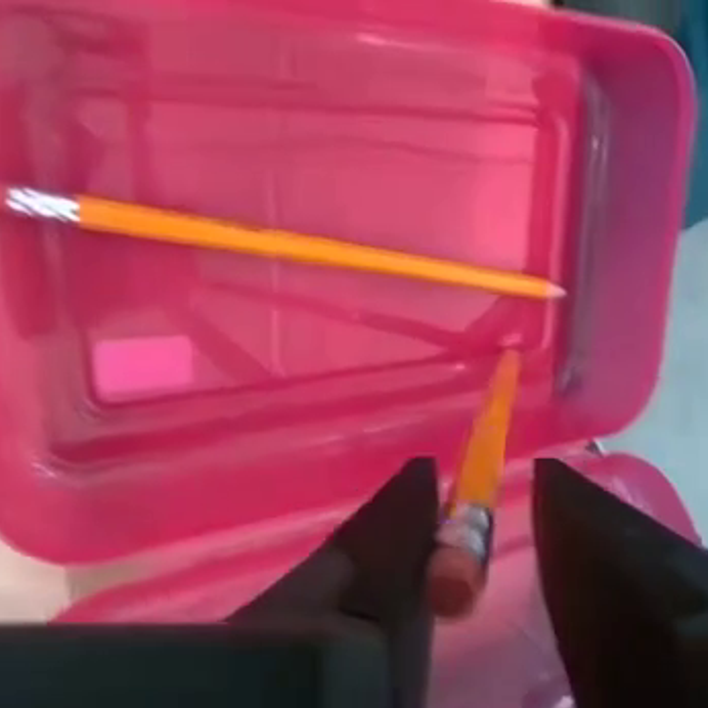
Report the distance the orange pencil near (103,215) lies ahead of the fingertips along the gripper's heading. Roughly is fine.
3 inches
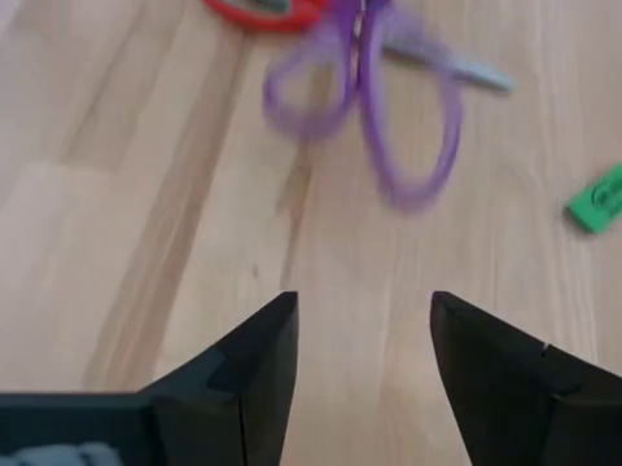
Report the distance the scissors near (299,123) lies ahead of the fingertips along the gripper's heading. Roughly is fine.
5 inches
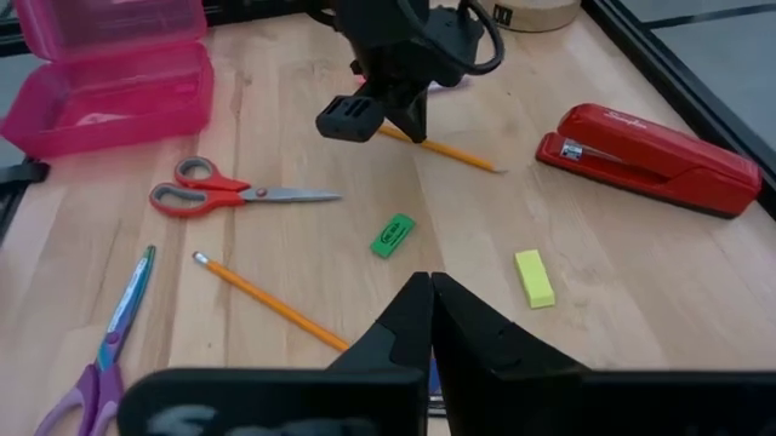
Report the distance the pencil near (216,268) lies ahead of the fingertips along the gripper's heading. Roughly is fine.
8 inches
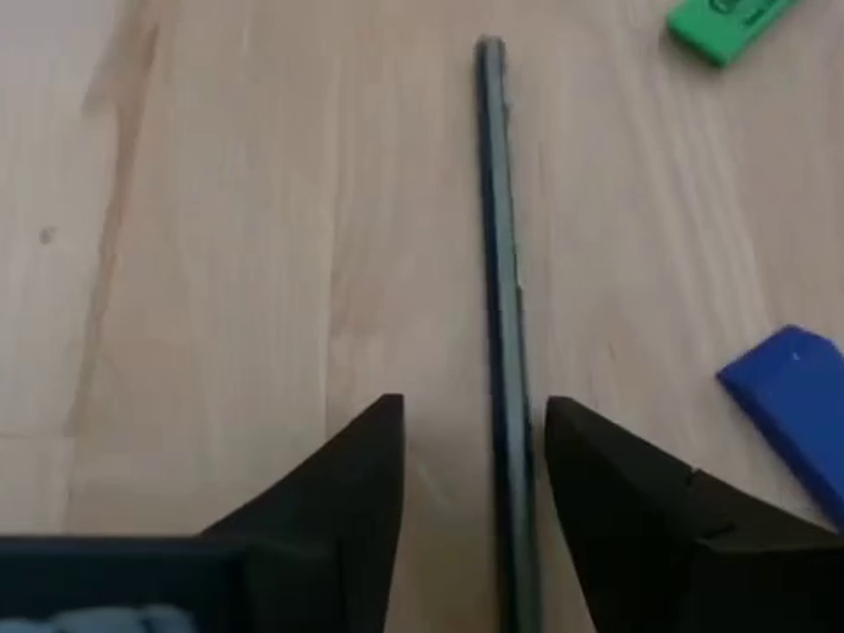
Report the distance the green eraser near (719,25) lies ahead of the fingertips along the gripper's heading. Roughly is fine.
2 inches
